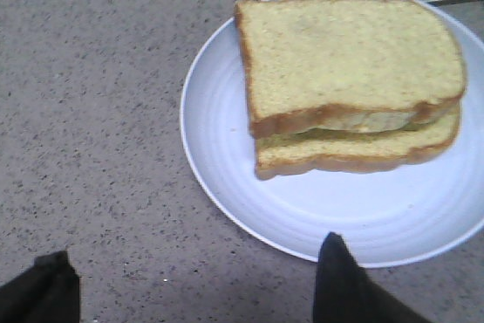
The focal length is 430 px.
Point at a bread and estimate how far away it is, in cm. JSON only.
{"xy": [355, 65], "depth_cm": 27.4}
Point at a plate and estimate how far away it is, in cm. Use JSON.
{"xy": [401, 216], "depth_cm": 29.0}
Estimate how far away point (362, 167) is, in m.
0.295
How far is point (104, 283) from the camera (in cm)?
29.1
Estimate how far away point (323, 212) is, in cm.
29.4
